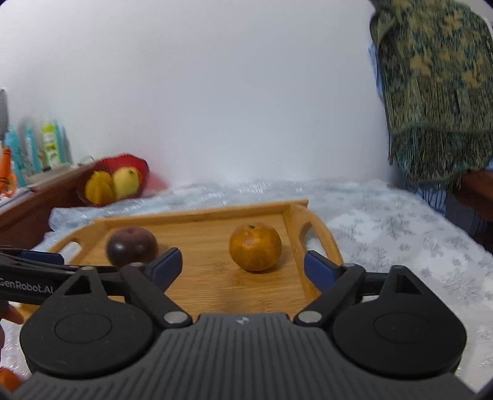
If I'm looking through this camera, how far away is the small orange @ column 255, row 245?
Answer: I'd say 208 mm.
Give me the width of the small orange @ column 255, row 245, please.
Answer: 52 mm
